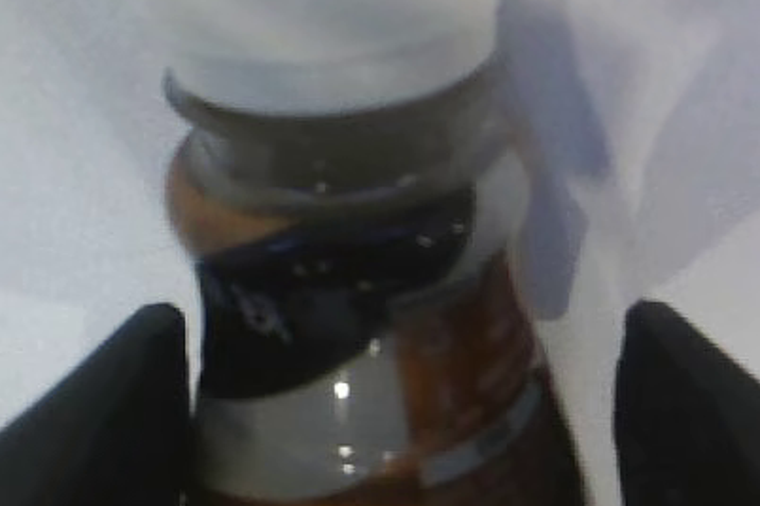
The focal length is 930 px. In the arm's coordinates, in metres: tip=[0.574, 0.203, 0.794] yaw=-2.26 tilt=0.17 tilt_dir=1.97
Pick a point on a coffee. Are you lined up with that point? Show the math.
Coffee: at (350, 365)
Going straight down, the gripper lands at: (404, 370)
Gap right in the picture ≈ -0.004 m
Gap up in the picture ≈ 0.025 m
Picture right, in the arm's axes = (cos(yaw), sin(yaw)) = (cos(-2.26), sin(-2.26)) = (-0.636, -0.772)
Picture up, in the arm's axes = (-sin(yaw), cos(yaw)) = (0.772, -0.636)
Move = gap right × picture right + gap up × picture up = -0.004 × (-0.636, -0.772) + 0.025 × (0.772, -0.636) = (0.022, -0.013) m
New position = tip + move = (0.574, 0.203) + (0.022, -0.013) = (0.596, 0.190) m
Length of the move = √(0.022² + (-0.013)²) = 0.026 m
Lined up (within 0.02 m)? 0.026 ≥ 0.02, so no
